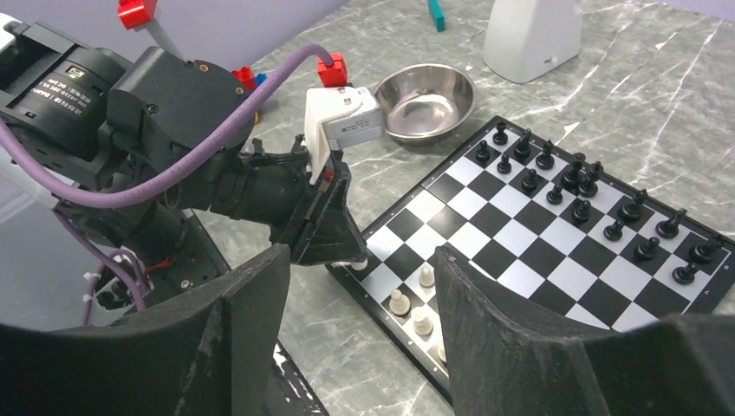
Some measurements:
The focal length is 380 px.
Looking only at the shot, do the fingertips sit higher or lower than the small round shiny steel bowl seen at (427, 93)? lower
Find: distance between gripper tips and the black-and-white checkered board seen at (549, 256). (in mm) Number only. 277
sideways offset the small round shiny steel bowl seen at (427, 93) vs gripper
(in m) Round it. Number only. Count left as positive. -0.08
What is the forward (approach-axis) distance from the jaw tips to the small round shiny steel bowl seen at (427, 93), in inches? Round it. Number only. 15
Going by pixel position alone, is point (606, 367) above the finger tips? no
